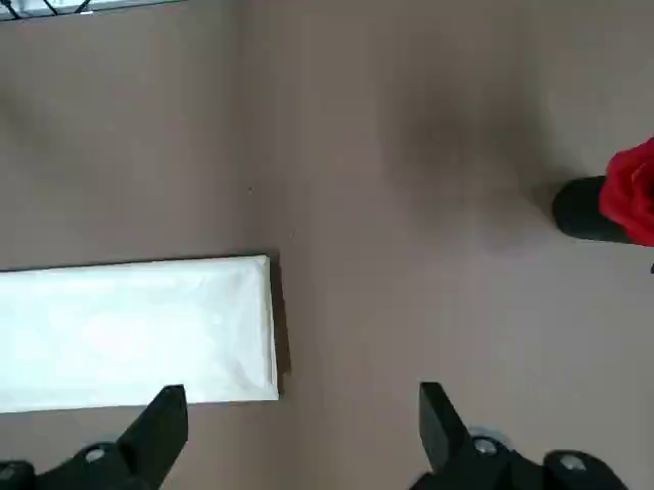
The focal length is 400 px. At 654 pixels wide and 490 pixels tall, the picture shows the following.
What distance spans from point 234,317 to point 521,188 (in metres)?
0.507

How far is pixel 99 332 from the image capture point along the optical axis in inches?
26.05

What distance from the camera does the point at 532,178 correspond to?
24.56 inches

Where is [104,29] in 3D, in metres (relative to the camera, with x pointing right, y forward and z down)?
(-0.356, 0.625, -0.347)

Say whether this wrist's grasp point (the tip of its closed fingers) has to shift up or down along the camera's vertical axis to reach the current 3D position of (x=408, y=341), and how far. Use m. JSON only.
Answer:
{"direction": "down", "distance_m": 0.102}

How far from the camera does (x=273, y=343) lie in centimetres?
64.6

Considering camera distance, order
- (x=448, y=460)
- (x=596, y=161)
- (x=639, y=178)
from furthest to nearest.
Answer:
(x=596, y=161)
(x=639, y=178)
(x=448, y=460)

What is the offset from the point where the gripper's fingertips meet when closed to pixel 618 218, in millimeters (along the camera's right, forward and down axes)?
(259, 182, -79)

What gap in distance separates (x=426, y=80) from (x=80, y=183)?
0.584 meters

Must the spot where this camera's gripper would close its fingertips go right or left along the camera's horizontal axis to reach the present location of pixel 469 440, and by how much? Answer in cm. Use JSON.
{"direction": "right", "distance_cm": 4.5}

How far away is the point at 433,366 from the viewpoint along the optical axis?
65.4 cm

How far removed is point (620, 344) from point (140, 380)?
2.623 ft

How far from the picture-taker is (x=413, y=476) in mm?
670

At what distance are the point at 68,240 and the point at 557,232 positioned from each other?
0.800 m

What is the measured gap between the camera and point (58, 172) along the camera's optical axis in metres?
0.646

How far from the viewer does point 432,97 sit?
0.618 m

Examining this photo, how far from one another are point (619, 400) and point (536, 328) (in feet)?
0.608

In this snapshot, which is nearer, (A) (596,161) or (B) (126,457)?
(B) (126,457)

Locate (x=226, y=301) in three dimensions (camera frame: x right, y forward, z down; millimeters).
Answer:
(-167, 649, 90)

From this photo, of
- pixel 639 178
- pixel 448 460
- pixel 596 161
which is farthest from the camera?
pixel 596 161

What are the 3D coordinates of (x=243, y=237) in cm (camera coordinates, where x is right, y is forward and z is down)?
(-13.8, 64.7, -1.5)

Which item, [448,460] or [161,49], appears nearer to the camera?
[448,460]

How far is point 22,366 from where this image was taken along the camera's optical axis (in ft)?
2.196

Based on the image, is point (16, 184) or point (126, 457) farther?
point (16, 184)

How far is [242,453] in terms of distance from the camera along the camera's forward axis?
678 millimetres

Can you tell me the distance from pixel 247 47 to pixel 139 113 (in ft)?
0.670

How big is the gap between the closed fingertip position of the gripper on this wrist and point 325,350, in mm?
517
